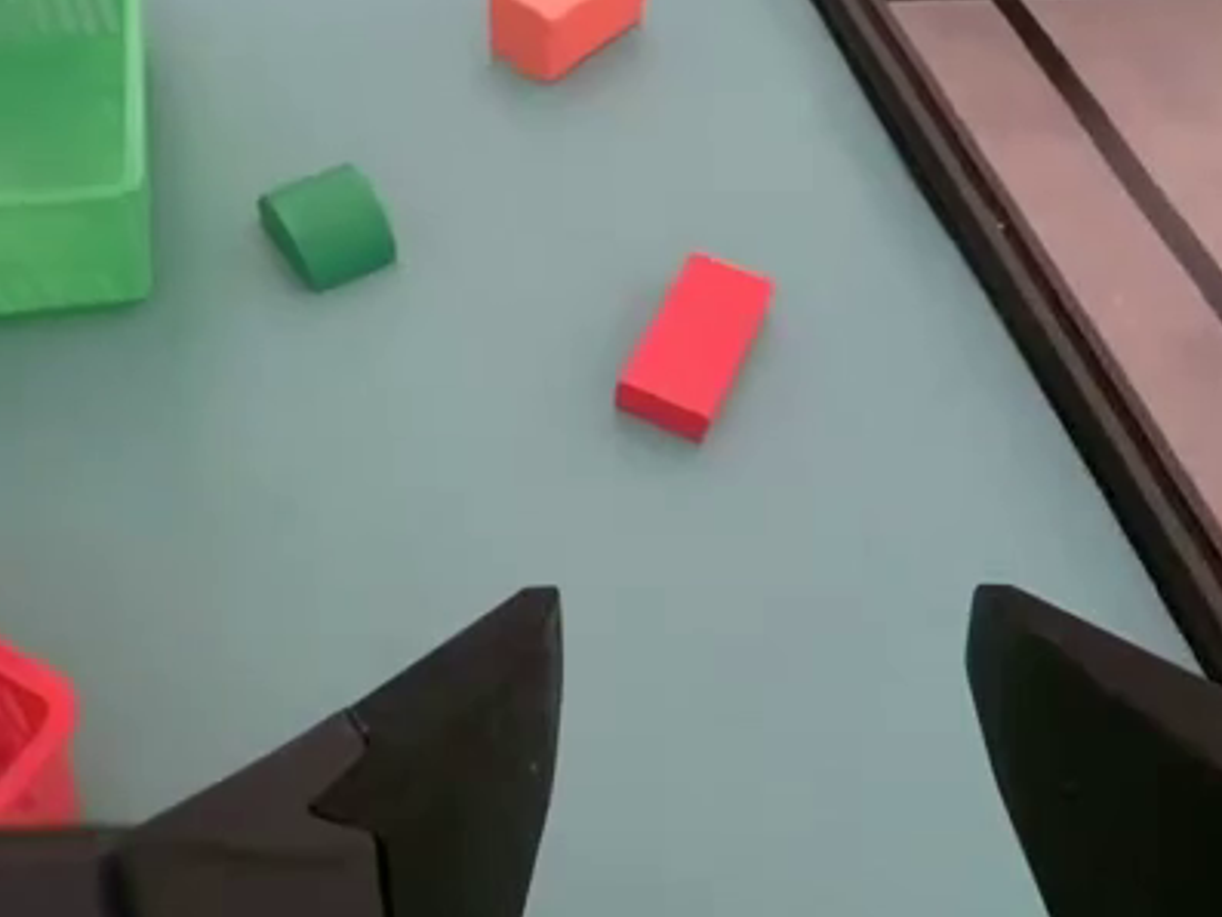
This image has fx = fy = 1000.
### If the salmon-pink rounded block near (564, 1) stays put and the green bar block near (327, 223) is nudged sideways toward it, is the green bar block near (327, 223) nudged right or left?
Right.

### To approach the green bar block near (327, 223) from the side facing the salmon-pink rounded block near (564, 1), do I come in from the right or left, in the camera view?
Right.

